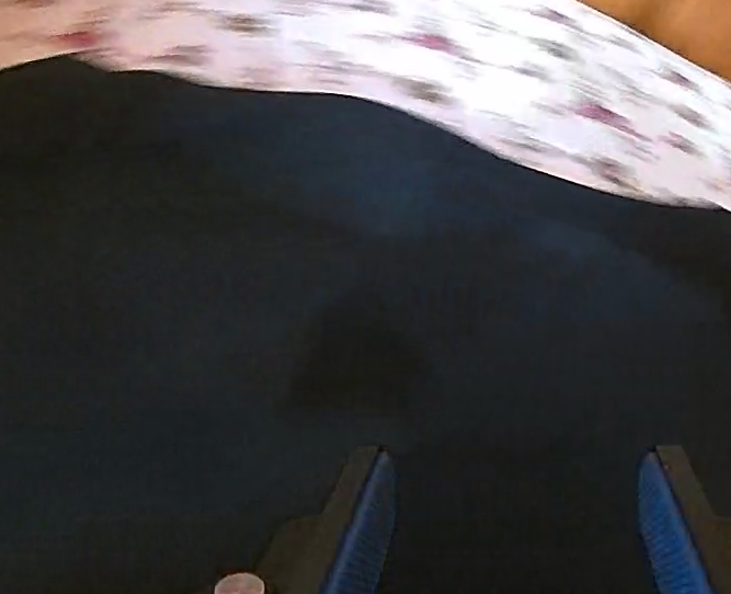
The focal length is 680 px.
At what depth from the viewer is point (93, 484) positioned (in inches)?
5.72

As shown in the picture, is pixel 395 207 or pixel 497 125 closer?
pixel 395 207

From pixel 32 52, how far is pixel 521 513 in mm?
258

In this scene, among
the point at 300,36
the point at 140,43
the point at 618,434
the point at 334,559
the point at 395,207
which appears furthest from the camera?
the point at 300,36

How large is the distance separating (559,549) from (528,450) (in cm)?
3.0

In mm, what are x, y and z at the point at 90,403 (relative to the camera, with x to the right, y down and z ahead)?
(-70, 26, 158)

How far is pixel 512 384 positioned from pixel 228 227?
3.84 inches

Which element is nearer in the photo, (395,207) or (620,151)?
(395,207)

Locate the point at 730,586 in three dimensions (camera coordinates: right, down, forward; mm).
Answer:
(44, 38, 70)

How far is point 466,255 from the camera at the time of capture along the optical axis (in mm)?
220

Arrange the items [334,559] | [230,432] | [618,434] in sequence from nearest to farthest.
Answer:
[334,559] < [230,432] < [618,434]

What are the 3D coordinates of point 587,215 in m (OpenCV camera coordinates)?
(0.086, -0.032, 0.253)

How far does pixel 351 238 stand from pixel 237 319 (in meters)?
0.048

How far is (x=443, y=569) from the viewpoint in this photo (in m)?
0.155

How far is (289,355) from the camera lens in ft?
0.599

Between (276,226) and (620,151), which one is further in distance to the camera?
(620,151)

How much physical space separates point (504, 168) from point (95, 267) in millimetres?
159

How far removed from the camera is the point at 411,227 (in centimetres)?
22.2

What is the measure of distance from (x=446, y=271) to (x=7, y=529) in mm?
149

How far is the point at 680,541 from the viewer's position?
84 millimetres

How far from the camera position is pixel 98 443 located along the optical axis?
0.152 meters

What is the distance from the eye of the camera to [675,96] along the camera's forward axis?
0.388m

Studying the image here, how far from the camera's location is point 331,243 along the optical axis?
8.24 inches
